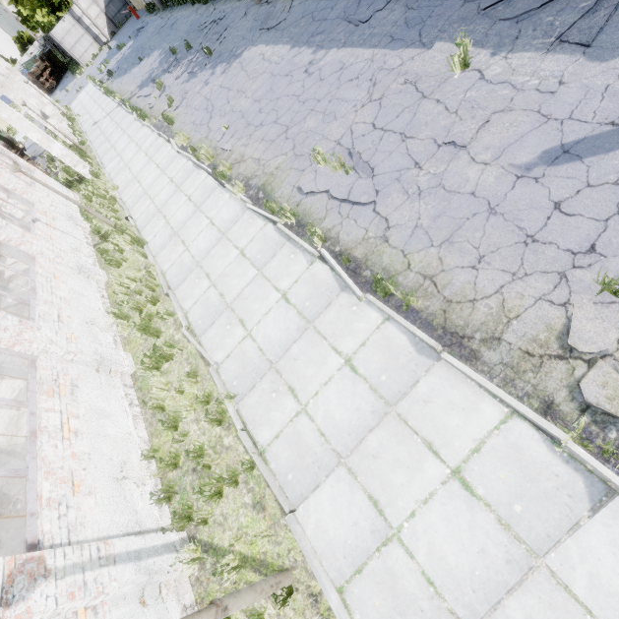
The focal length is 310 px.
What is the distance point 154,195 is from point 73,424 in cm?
861

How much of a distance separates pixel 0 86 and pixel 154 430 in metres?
23.6

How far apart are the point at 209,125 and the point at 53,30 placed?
131 ft

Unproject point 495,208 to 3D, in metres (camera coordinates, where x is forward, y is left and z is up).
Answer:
(4.74, -2.81, 1.53)

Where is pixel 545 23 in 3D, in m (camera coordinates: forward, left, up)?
(5.69, -4.27, 5.17)

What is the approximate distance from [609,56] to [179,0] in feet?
97.2

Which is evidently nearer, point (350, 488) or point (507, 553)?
point (507, 553)

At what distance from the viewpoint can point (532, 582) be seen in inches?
118

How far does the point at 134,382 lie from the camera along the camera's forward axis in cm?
744

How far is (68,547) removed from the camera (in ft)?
12.4

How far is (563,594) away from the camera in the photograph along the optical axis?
2.87 m

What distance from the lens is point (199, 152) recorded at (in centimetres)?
1103

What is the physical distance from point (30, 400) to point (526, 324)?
768 cm

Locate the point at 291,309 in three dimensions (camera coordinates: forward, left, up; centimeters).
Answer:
(593, 33, 0)

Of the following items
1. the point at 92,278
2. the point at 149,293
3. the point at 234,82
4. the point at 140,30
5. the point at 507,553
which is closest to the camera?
the point at 507,553

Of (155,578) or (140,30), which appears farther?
(140,30)

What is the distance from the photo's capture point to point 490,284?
4.32 metres

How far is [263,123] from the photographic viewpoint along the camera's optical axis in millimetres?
9543

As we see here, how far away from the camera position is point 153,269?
8.83 m

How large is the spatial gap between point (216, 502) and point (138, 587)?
131 cm

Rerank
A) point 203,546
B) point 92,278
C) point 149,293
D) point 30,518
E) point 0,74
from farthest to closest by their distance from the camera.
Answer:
point 0,74 > point 92,278 > point 149,293 > point 203,546 > point 30,518

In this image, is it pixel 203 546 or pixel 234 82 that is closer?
pixel 203 546

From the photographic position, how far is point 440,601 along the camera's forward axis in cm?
326
